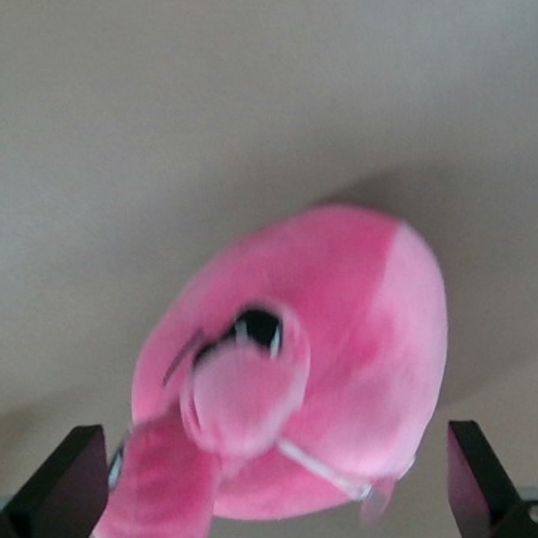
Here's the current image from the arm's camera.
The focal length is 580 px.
(1) What distance along the pointing axis separates the jaws from the toy at (x=287, y=380)? Give it in centimetres.
Solution: 2.9
(2) which direction should the robot hand go, and how much, to face the toy at (x=287, y=380) straight on
Give it in centimetres. Positive means right and up.
Solution: (+0.2, +0.4)
